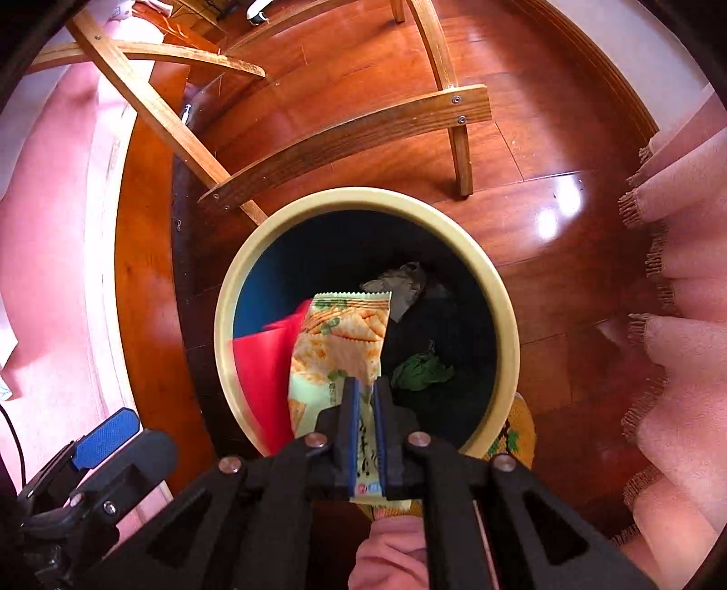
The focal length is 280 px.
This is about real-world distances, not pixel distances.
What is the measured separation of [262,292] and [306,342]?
0.414 ft

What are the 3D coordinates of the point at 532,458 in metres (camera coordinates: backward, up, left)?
(-0.354, -0.242, -0.280)

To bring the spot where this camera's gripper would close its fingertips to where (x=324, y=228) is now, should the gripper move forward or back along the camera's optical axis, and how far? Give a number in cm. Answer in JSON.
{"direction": "forward", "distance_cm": 9.2}

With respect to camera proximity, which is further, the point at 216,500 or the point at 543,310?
the point at 543,310

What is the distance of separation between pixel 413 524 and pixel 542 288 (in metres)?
0.416

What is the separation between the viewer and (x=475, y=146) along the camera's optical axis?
360 mm

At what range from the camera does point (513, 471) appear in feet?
0.193

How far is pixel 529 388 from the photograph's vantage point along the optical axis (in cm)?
35.9

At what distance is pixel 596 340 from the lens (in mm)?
319

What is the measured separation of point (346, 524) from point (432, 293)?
20.32 inches

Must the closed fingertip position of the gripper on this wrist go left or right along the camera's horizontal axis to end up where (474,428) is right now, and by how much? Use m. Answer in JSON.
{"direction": "right", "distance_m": 0.076}

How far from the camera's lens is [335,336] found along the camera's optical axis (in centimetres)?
13.1

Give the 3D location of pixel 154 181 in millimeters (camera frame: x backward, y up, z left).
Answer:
(-347, 233, 373)

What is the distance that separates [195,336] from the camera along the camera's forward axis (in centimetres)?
57.3

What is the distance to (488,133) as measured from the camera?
0.351m

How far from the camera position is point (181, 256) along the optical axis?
584mm

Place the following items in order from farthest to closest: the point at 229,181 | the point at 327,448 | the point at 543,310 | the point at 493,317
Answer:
the point at 543,310 > the point at 229,181 > the point at 493,317 > the point at 327,448

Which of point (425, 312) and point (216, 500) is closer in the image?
point (216, 500)

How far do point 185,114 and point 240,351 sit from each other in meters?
0.927

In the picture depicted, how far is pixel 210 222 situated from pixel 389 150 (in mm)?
423

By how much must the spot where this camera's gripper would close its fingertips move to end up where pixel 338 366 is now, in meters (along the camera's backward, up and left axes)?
(-0.001, 0.011, 0.014)

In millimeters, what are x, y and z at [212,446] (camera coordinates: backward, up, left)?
(-385, -228, 260)

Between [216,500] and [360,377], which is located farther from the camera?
[360,377]

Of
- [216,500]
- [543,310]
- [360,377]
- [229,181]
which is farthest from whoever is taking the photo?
[543,310]

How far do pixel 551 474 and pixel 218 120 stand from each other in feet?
3.647

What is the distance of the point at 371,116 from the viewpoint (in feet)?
0.806

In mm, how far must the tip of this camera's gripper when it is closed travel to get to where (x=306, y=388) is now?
30
